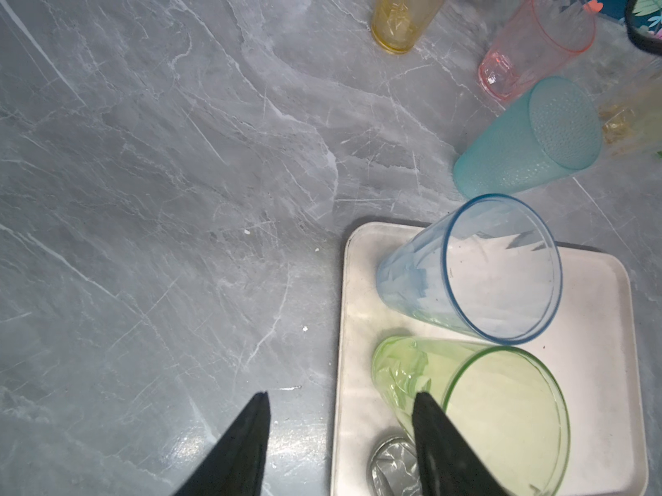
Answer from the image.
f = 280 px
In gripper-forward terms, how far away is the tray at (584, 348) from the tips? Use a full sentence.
Counting only the direction the gripper points, the tray at (584, 348) is ahead of the jaw tips by 19.1 centimetres.
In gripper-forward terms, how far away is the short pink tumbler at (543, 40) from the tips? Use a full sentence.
Counting only the direction the gripper points, the short pink tumbler at (543, 40) is ahead of the jaw tips by 27.9 centimetres.
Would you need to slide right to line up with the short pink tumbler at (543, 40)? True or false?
true
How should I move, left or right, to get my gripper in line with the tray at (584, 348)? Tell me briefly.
The tray at (584, 348) is positioned to the gripper's right.
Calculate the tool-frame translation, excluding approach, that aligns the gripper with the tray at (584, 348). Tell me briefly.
Move the gripper 30.1 centimetres right and 16.7 centimetres down.
